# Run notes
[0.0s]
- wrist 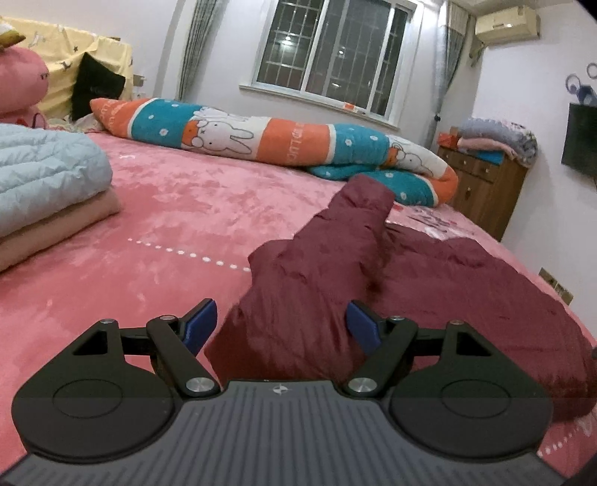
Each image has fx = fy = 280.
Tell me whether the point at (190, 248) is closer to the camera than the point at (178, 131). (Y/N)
Y.
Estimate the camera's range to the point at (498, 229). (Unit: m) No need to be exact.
About 1.4 m.
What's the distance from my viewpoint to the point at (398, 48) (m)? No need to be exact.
About 2.0 m.
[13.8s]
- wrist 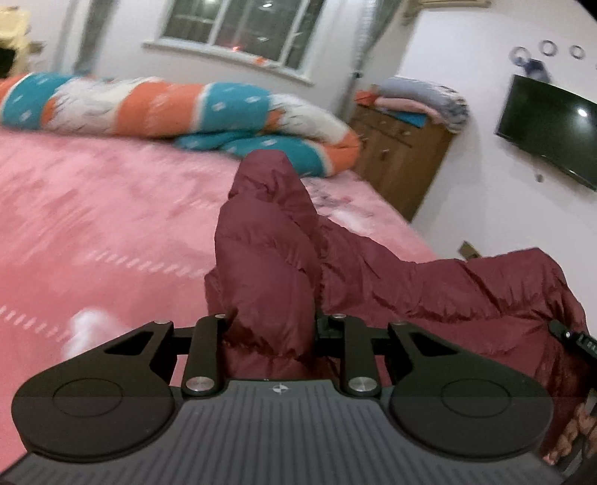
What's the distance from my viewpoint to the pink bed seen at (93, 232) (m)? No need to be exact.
About 0.3 m.
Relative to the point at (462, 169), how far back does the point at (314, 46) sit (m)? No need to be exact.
About 0.5 m.
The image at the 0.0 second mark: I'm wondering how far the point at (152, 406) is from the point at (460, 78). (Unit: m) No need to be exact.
About 2.8 m.
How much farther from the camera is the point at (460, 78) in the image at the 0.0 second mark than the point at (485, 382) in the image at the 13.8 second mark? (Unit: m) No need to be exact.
1.8 m.
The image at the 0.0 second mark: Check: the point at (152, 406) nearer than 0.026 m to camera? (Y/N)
N.
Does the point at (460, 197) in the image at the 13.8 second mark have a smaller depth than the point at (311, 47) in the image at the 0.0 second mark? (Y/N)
Y.
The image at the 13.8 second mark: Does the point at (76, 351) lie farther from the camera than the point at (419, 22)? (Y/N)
N.
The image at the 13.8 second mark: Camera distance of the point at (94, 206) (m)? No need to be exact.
About 0.4 m.
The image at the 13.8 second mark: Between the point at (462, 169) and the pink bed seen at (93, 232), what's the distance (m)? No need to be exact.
About 1.7 m.
